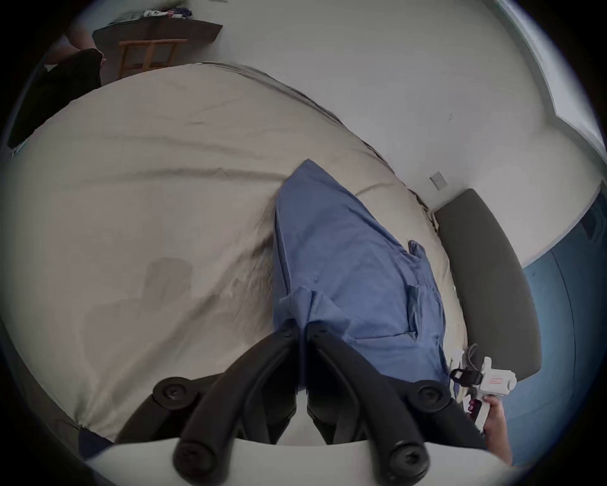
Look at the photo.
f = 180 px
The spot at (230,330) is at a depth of 18 cm.
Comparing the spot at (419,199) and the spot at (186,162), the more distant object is the spot at (419,199).
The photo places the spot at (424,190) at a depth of 125 cm.
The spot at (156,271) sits 15 cm from the camera.
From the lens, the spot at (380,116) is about 92 cm away.
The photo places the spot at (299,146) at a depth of 47 cm.
